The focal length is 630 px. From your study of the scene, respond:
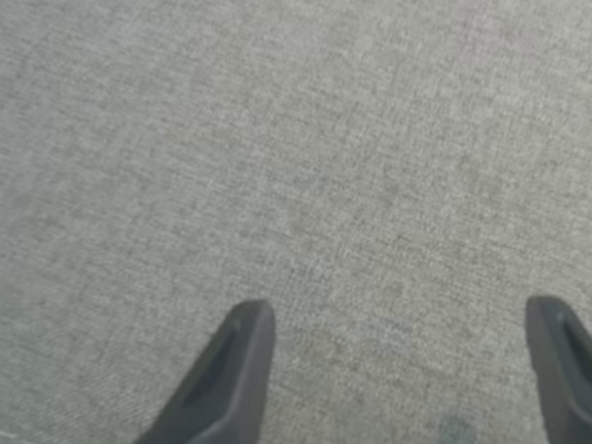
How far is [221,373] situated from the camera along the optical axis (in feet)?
0.29

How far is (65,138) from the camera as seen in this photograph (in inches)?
6.31

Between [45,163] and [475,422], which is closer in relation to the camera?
[475,422]

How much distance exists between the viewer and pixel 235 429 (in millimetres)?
82

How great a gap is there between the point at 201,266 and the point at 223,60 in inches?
2.33

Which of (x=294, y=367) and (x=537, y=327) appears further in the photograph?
(x=294, y=367)

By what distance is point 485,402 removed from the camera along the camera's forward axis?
0.420 ft

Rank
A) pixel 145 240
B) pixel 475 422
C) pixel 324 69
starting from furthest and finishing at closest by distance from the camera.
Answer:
pixel 324 69, pixel 145 240, pixel 475 422

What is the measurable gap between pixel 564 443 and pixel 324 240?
0.08 meters

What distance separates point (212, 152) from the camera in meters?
0.16

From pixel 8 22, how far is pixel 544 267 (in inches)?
5.96

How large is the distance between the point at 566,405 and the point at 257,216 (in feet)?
0.29

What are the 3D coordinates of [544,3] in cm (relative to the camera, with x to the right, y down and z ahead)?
(7.7, -6.9, 18.8)

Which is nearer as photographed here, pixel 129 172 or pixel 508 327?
pixel 508 327

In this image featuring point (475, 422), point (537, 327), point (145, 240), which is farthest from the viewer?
point (145, 240)

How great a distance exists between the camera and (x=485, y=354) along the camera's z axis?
0.13 metres

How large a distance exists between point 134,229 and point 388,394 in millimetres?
67

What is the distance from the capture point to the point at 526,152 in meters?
0.16

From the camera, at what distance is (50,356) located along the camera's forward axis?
13.7cm

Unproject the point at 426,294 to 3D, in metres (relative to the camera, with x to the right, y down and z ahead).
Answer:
(0.029, 0.016, 0.139)

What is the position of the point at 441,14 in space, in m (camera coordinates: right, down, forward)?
(0.043, -0.061, 0.183)

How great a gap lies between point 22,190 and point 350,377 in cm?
8.5

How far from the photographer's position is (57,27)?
0.585 ft
